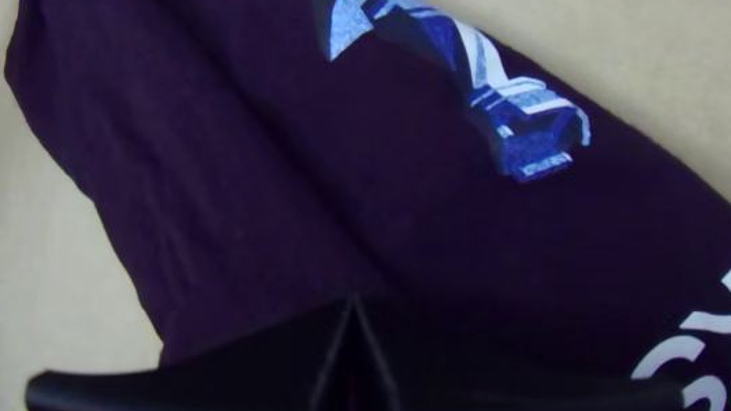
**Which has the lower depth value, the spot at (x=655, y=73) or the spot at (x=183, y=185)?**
The spot at (x=655, y=73).

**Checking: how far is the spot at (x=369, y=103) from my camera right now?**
12.7cm.

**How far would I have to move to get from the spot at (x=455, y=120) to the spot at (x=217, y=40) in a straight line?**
10.3cm.

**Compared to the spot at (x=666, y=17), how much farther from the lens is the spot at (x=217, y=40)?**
4.3cm.

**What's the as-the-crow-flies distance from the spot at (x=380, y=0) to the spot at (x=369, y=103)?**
3.6cm.

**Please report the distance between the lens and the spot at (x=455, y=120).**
11.5cm.

